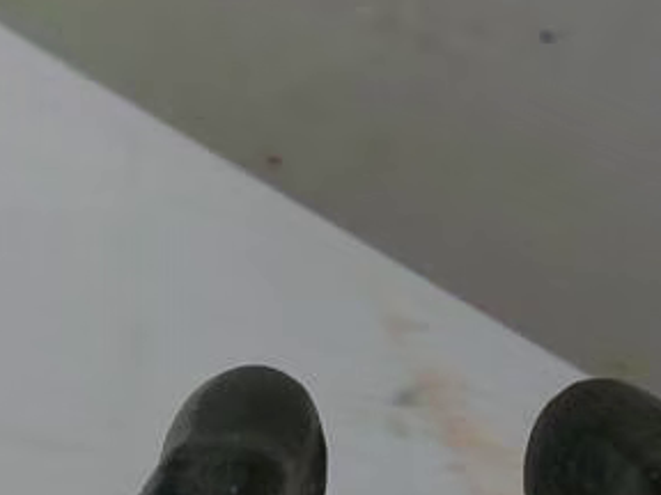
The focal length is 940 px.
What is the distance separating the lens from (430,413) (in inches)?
12.82

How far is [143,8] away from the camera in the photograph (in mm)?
853

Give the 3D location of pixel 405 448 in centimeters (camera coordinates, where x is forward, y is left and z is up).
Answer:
(30.1, -2.4, -6.6)

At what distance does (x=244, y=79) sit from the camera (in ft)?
2.747

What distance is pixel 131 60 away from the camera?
86.1 centimetres

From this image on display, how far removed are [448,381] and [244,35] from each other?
54.9cm

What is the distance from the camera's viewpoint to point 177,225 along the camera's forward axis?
16.05 inches

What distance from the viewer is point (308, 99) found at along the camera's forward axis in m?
0.823

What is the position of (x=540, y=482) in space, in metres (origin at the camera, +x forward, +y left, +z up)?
(0.100, -0.023, -0.026)

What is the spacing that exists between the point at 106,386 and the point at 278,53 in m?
0.586

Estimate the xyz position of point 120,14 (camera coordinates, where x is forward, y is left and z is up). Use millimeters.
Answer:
(859, 186, 205)

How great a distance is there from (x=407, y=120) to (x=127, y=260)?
457 mm

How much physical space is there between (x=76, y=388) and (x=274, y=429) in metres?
0.204

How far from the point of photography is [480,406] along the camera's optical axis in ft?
1.124

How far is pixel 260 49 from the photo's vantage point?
832 mm

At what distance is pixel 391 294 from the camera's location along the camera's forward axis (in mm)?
411
